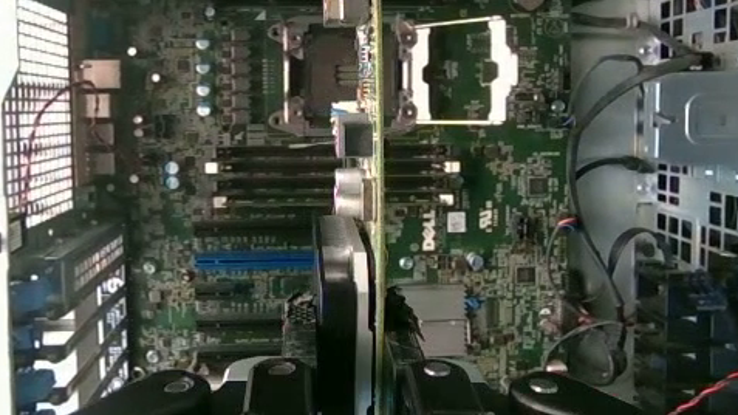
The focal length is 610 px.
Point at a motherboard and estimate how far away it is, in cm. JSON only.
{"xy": [220, 163], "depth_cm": 37.6}
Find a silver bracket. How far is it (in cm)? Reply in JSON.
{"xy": [709, 116], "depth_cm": 31.4}
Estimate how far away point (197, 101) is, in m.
0.385
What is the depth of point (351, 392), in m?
0.133
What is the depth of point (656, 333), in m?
0.335
